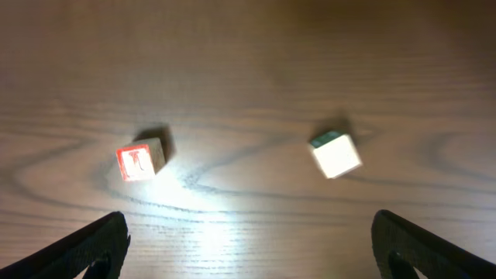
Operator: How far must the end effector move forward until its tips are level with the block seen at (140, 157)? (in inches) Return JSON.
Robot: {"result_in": 4.8}
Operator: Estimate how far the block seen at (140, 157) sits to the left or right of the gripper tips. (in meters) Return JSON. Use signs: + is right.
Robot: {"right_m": -0.093}
